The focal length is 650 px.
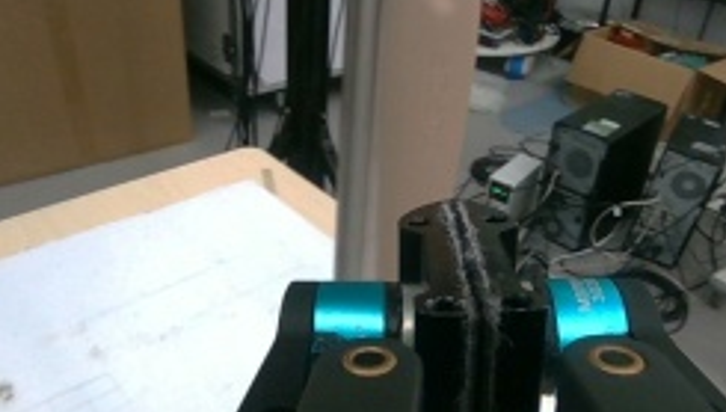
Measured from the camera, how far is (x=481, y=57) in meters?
2.928

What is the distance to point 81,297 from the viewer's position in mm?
600

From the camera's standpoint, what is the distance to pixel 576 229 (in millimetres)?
1767

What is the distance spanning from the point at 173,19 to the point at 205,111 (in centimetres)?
47.7

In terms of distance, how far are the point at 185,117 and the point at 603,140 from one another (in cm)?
132.5

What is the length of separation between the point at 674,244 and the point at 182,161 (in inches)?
59.27

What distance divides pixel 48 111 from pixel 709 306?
1917mm

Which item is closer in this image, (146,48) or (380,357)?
(380,357)

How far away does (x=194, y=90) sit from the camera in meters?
2.542

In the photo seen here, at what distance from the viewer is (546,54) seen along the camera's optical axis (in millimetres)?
3226

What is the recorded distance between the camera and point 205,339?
0.564 meters

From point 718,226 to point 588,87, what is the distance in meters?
0.906

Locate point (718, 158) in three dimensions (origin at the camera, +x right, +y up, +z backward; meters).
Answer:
(0.906, 0.120, -1.608)

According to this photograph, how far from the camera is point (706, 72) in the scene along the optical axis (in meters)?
2.313

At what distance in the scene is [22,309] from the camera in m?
0.584

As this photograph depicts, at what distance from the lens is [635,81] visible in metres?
2.446

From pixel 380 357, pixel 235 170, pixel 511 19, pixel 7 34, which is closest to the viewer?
pixel 380 357

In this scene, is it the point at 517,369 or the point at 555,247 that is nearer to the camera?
the point at 517,369

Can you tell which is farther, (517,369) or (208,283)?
(208,283)

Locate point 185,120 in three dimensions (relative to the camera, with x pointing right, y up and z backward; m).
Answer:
(-0.590, 0.284, -2.182)

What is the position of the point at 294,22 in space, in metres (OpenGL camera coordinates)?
(-0.156, 0.423, -1.510)

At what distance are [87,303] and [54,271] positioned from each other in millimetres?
64

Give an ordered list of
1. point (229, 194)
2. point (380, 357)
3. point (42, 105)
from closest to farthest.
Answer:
1. point (380, 357)
2. point (229, 194)
3. point (42, 105)
